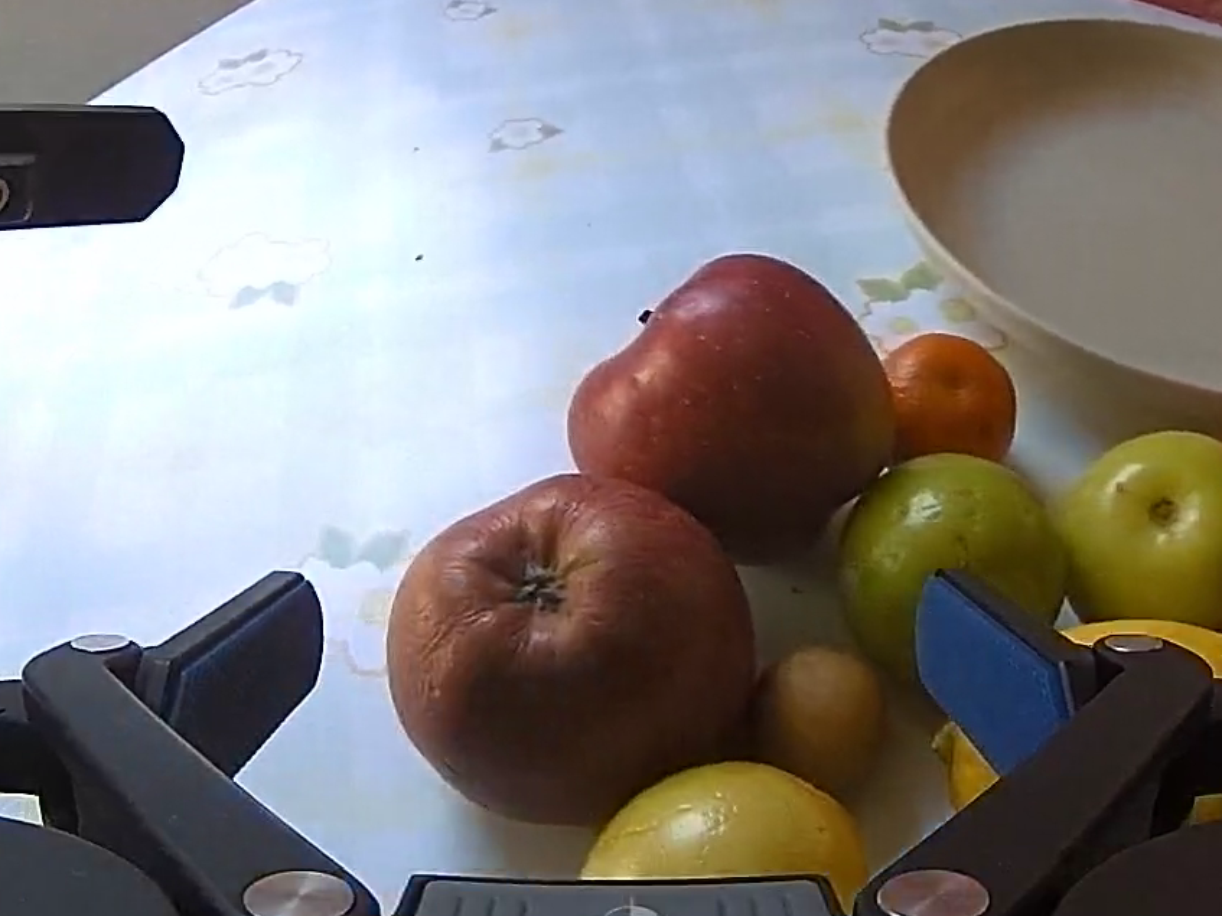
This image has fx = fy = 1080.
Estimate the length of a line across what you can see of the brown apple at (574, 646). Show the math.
True size ≈ 6.3 cm
Edge pixels: (408, 737), (730, 562)
Size in the image = √((730 - 408)² + (737 - 562)²) = 366 px
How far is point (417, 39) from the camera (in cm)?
44.4
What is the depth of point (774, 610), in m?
0.23
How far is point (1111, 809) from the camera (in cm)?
6.6
